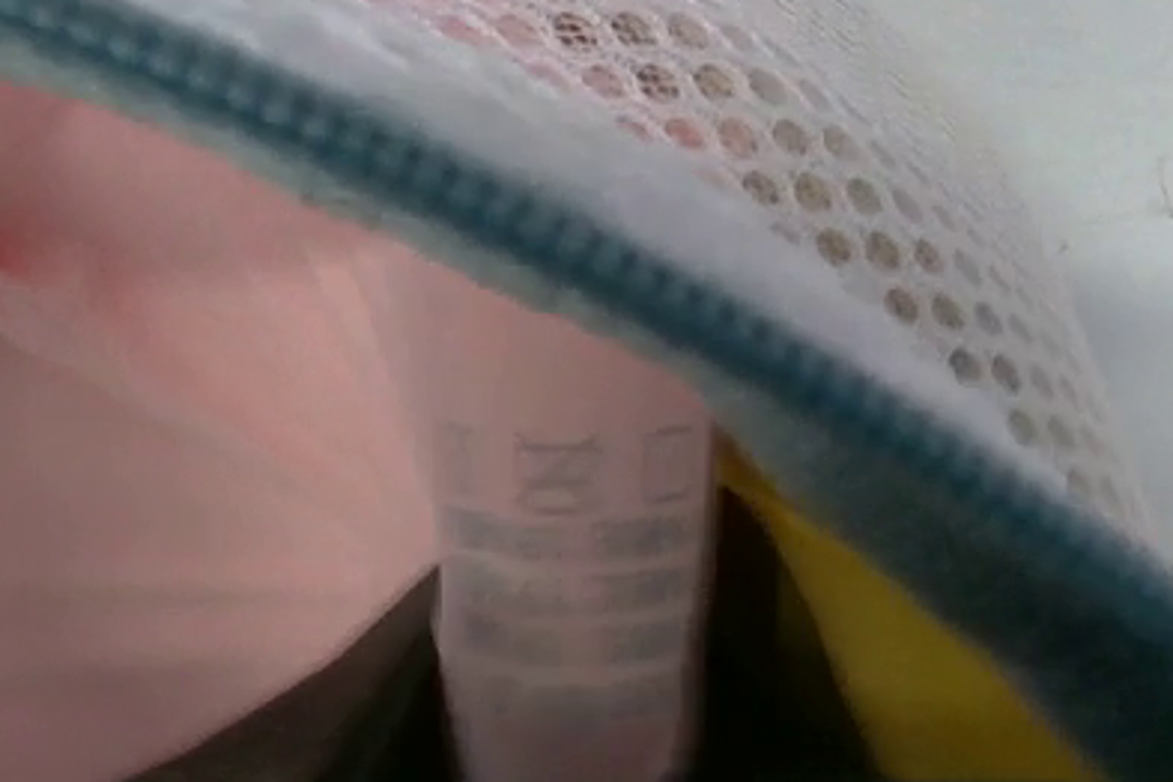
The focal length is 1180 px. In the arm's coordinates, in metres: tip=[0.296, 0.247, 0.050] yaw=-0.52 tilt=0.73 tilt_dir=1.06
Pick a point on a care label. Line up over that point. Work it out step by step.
Care label: pixel (556, 607)
Spot straight below the gripper: (542, 596)
Error right in the picture ≈ 0.004 m
Error up in the picture ≈ 0.015 m
Picture right, in the arm's axes = (cos(yaw), sin(yaw)) = (cos(-0.52), sin(-0.52)) = (0.868, -0.497)
Picture up, in the arm's axes = (-sin(yaw), cos(yaw)) = (0.497, 0.868)
Move = error right × picture right + error up × picture up = 0.004 × (0.868, -0.497) + 0.015 × (0.497, 0.868) = (0.011, 0.011) m
New position = tip + move = (0.296, 0.247) + (0.011, 0.011) = (0.307, 0.258) m
Distance to move = √(0.011² + 0.011²) = 0.016 m
Lined up to begin with (within 0.02 m)? 0.016 < 0.02, so yes
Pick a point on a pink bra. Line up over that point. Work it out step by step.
Pink bra: pixel (147, 580)
Spot straight below the gripper: (542, 596)
Error right in the picture ≈ -0.067 m
Error up in the picture ≈ -0.008 m
Picture right, in the arm's axes = (cos(yaw), sin(yaw)) = (cos(-0.52), sin(-0.52)) = (0.868, -0.497)
Picture up, in the arm's axes = (-sin(yaw), cos(yaw)) = (0.497, 0.868)
Move = error right × picture right + error up × picture up = -0.067 × (0.868, -0.497) + (-0.008) × (0.497, 0.868) = (-0.062, 0.026) m
New position = tip + move = (0.296, 0.247) + (-0.062, 0.026) = (0.234, 0.273) m
Distance to move = √((-0.062)² + 0.026²) = 0.067 m
Lined up to begin with (within 0.02 m)? 0.067 ≥ 0.02, so no
